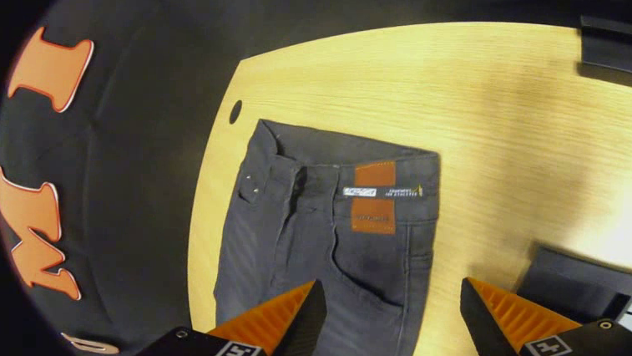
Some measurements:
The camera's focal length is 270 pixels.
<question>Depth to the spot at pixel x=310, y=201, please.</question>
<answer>About 265 mm.</answer>
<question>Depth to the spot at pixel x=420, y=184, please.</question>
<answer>About 186 mm.</answer>
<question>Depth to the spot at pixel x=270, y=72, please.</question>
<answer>About 441 mm.</answer>
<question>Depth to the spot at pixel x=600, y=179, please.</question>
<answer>About 89 mm.</answer>
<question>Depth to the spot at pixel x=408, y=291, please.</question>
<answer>About 177 mm.</answer>
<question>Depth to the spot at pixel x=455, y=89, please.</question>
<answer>About 177 mm.</answer>
